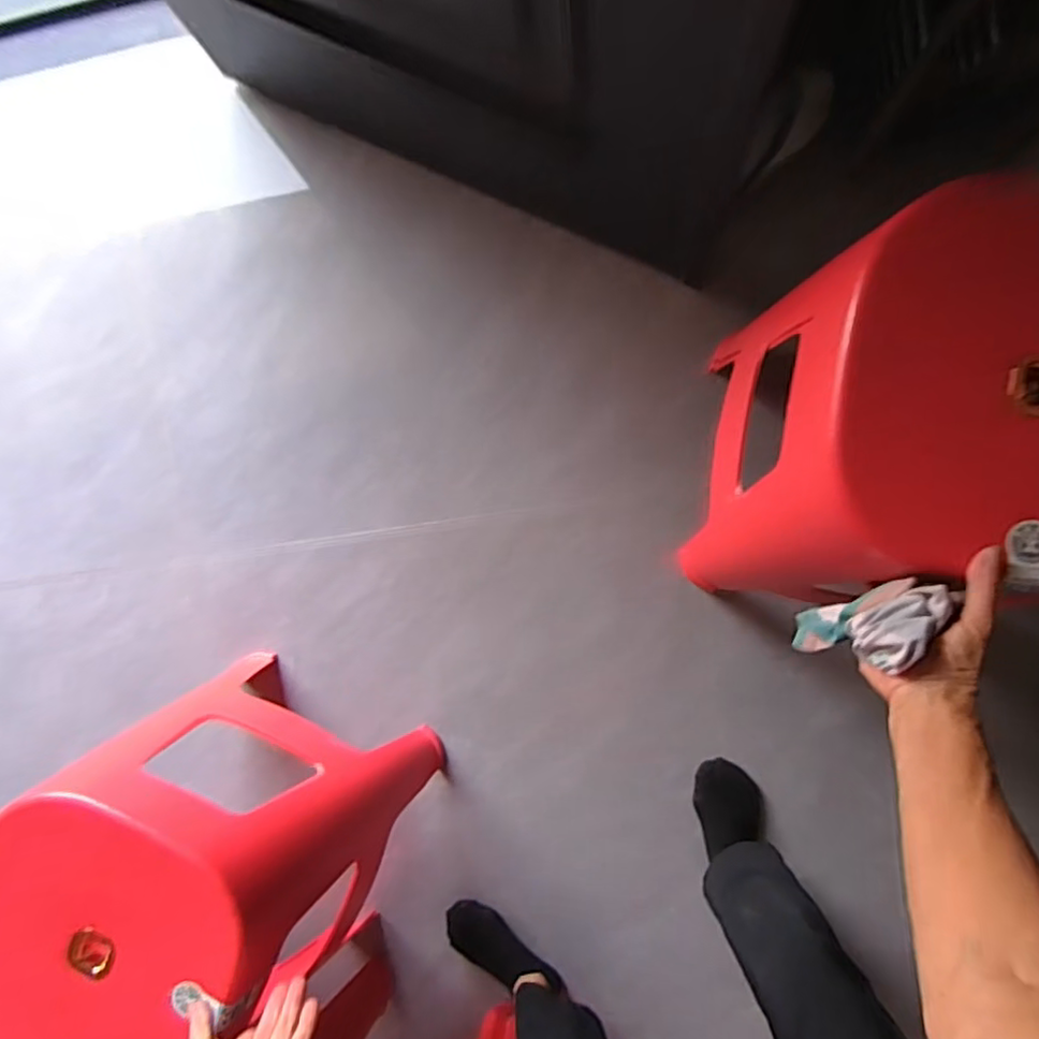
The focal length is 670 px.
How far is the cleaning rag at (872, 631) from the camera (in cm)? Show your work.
Edge pixels: (795, 649), (961, 595)
Real size ≈ 13.5 cm
Apparent size = sqrt((961 - 795)^2 + (649 - 595)^2) = 175 px
Depth = focal length * real size / apparent size = 670 * 13.5 / 175 = 51.7 cm
